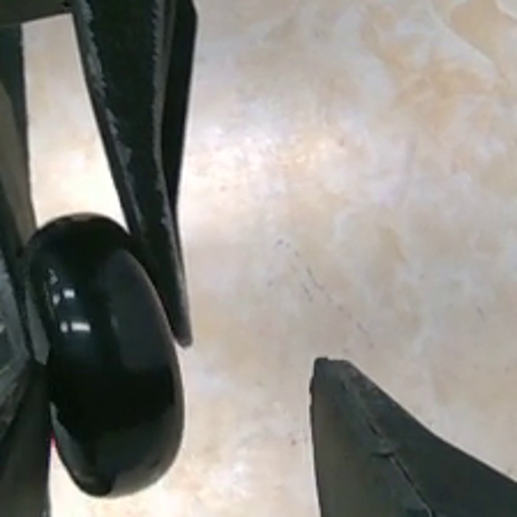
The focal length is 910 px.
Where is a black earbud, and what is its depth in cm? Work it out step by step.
Location: (111, 370)
Opposite edges: (87, 216), (131, 491)
Size in the image = sqrt((131 - 87)**2 + (491 - 216)**2) = 278 px
True size ~ 5.0 cm
Distance from the camera = focal length * true size / size in the image = 910 * 5.0 / 278 = 16.4 cm
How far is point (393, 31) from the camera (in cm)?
45.9
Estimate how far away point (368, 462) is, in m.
0.101
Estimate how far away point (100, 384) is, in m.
0.152
